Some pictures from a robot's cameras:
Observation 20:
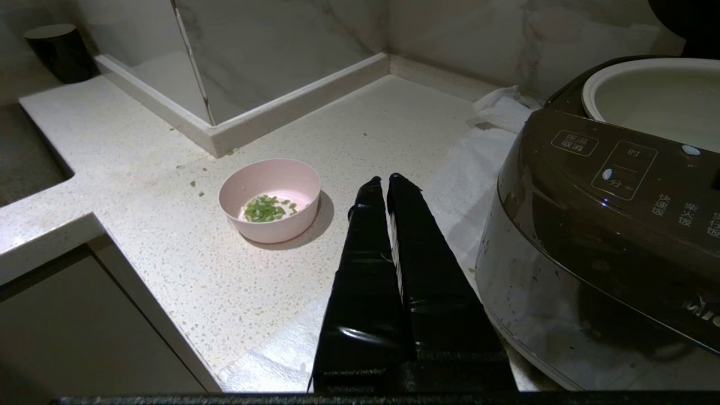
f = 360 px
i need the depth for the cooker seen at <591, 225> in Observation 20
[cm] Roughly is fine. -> 18 cm
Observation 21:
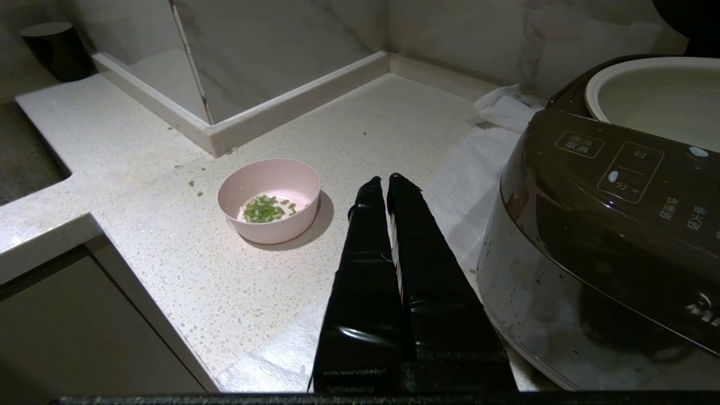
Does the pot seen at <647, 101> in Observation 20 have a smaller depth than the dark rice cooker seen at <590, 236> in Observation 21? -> no
